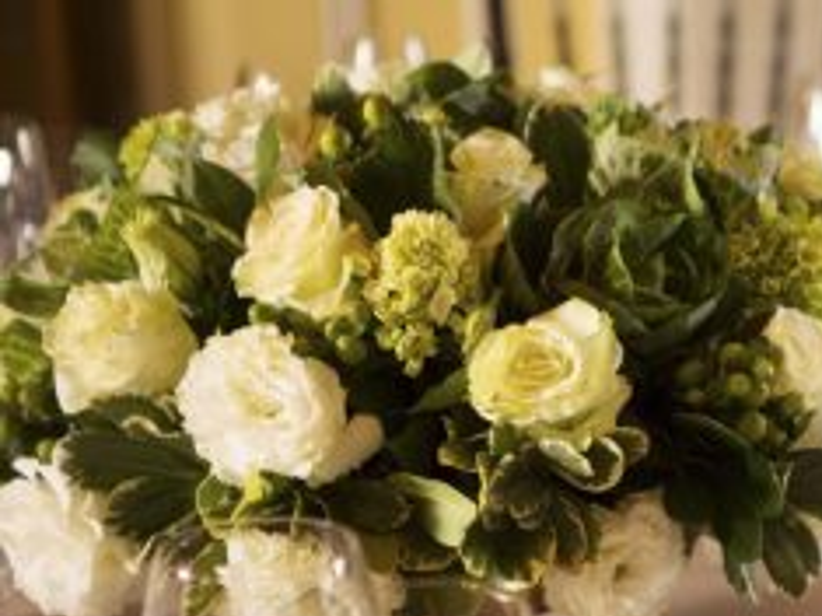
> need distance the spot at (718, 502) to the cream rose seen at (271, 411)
19 centimetres
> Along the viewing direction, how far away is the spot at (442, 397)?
157 centimetres
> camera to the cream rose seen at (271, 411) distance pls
154 centimetres
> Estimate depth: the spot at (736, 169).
170 centimetres
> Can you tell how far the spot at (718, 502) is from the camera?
161 centimetres
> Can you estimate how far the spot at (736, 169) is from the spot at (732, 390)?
15 centimetres
